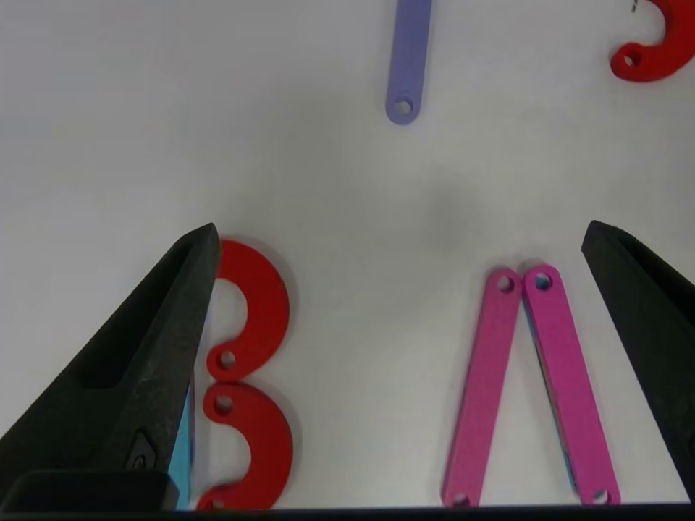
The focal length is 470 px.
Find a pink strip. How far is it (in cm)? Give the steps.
Pixel: (544, 288)
Opposite edges: (549, 392), (589, 381)
Size in pixels = √((589 − 549)² + (392 − 381)²) = 41 px
Actual size ≈ 2.1 cm
Distance = focal length × actual size / size in pixels = 470 × 2.1 / 41 = 24.1 cm
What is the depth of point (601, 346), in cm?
24.8
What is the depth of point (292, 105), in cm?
25.0
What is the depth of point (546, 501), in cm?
24.1
